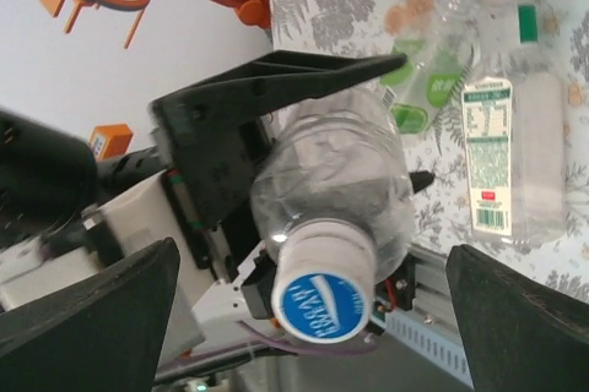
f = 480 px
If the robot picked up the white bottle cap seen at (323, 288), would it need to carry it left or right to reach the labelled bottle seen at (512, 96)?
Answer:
right
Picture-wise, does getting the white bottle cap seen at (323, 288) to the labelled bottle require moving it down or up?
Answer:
up
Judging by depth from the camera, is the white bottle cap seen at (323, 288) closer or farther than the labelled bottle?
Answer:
closer
